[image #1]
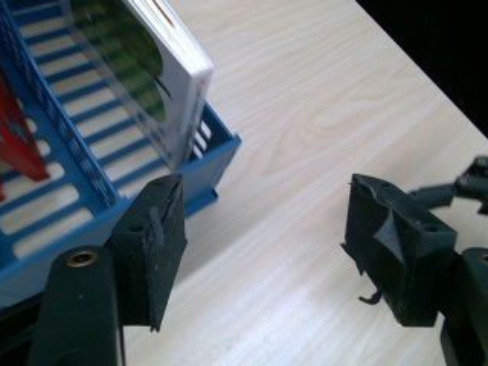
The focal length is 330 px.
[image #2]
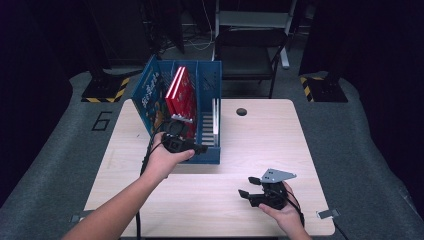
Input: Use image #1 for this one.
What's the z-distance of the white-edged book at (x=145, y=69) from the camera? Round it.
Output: Approximately 9 in.
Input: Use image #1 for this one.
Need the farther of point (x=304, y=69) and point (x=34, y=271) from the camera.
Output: Point (x=304, y=69) is more distant.
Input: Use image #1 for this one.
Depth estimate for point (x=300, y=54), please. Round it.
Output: 16 in, roughly.
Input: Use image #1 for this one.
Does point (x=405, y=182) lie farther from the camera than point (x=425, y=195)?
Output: Yes
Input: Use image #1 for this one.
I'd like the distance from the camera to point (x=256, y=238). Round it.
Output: About 12 in.
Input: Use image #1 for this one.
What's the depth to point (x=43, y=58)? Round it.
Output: Maybe 12 in.
